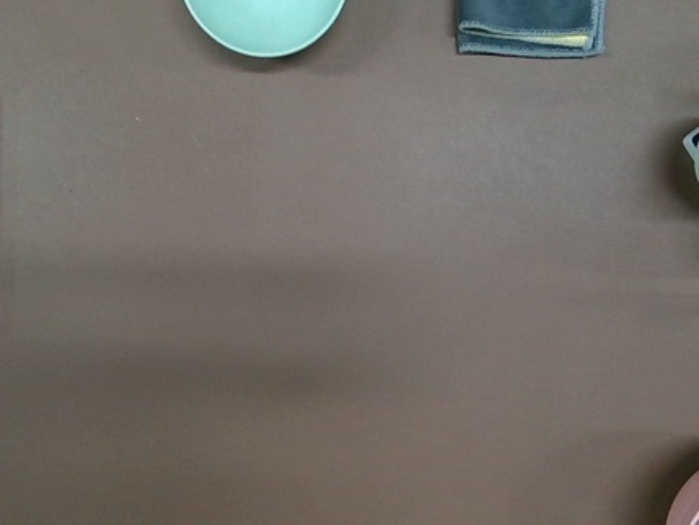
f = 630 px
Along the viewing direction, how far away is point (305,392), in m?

0.589 m from the camera.

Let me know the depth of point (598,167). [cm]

Somewhere near 55.3 cm.

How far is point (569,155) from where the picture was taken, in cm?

I'd estimate 55.4 cm.

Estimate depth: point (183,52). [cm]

Around 56.8 cm.

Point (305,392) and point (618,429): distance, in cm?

Roughly 29.8 cm in a straight line.

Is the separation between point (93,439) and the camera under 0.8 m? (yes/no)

yes

